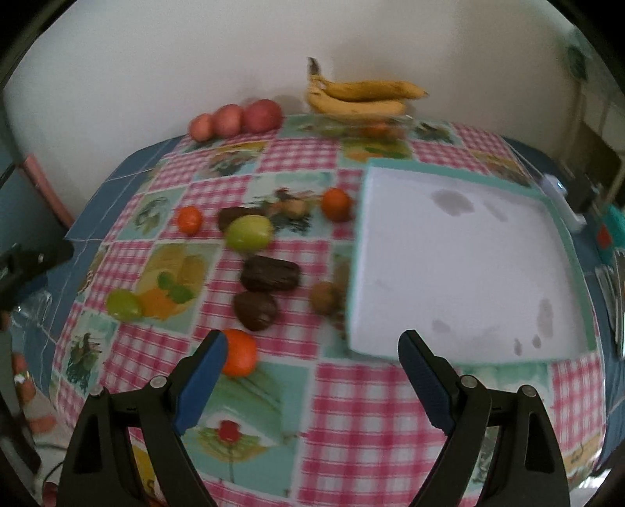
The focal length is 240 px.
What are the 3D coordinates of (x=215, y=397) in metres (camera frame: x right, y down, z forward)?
(-0.082, 0.110, 0.171)

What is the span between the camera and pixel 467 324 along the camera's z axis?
178mm

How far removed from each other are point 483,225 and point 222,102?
598 mm

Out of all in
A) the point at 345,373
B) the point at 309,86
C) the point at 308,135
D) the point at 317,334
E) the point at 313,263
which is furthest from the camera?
the point at 308,135

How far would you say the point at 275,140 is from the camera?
0.399 m

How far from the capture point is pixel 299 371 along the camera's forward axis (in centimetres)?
18.1

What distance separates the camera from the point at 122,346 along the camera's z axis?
0.668 feet

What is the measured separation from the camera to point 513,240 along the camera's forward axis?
21.4 centimetres

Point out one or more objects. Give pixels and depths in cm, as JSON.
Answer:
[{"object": "small brown fruit", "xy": [325, 297], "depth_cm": 19.1}, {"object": "empty teal-rimmed white tray", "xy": [461, 257], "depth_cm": 21.3}, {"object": "green fruit", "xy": [249, 233], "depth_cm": 22.8}, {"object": "orange", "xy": [239, 352], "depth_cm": 16.7}]

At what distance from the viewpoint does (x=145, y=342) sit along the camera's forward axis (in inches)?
8.11

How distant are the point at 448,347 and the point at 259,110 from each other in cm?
48.9

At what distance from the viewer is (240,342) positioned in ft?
0.562

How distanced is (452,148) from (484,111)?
0.649ft

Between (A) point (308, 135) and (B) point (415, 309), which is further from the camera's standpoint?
(A) point (308, 135)

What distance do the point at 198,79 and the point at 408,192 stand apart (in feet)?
1.821

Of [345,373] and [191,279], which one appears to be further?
[191,279]

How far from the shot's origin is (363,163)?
0.312 metres

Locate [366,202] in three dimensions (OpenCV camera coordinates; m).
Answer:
(0.063, -0.074, 0.263)
